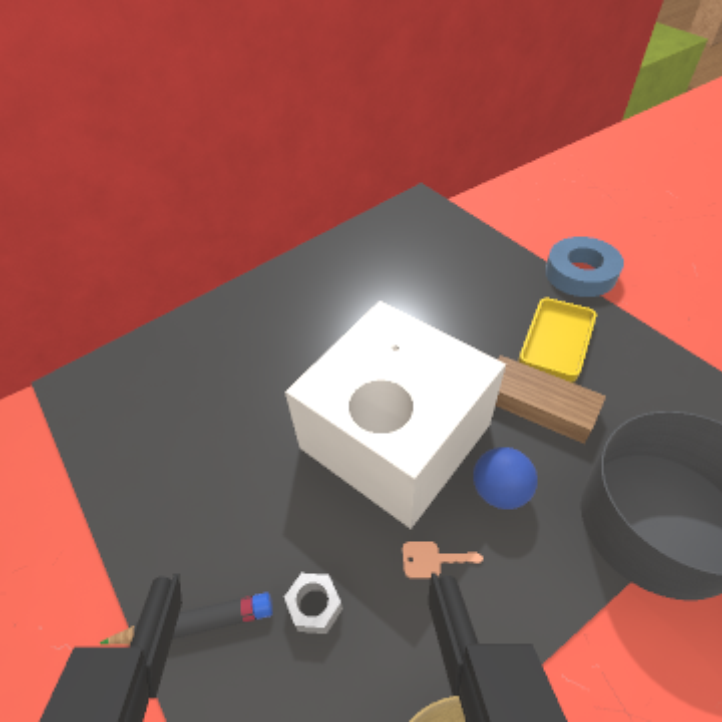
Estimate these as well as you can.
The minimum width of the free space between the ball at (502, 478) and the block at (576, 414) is 1.9 inches.
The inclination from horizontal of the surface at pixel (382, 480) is 90 degrees.
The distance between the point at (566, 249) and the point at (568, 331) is 3.7 inches.
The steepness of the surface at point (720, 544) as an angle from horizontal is 0 degrees.
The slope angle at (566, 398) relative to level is 0 degrees.
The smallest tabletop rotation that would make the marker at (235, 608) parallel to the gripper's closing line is 10 degrees.
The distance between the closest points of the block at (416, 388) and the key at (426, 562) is 0.4 inches.
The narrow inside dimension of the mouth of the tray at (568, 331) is 1.7 inches.
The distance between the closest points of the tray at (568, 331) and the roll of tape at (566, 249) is 0.9 inches.
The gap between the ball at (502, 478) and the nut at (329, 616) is 4.7 inches.
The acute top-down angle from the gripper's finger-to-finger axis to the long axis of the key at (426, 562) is 1 degree.
